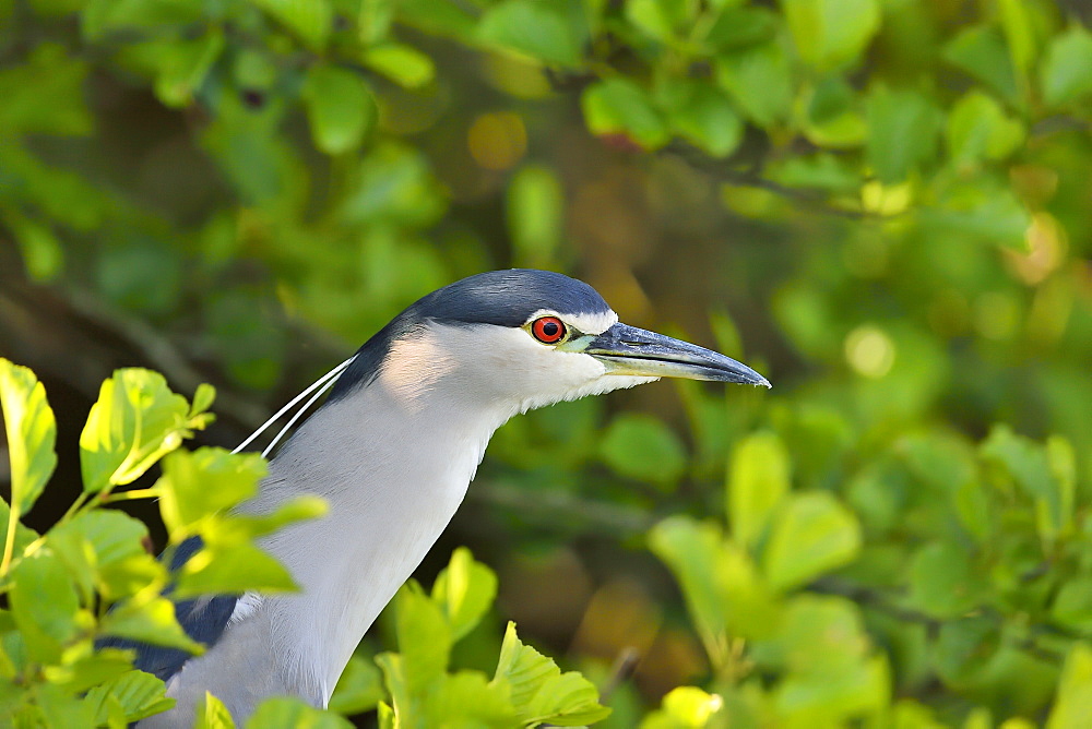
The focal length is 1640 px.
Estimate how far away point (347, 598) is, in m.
0.745
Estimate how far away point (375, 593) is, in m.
0.754
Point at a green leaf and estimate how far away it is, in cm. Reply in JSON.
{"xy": [693, 570], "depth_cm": 58.1}
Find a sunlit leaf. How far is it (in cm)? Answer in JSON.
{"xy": [132, 428], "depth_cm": 57.6}
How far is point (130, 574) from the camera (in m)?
0.509
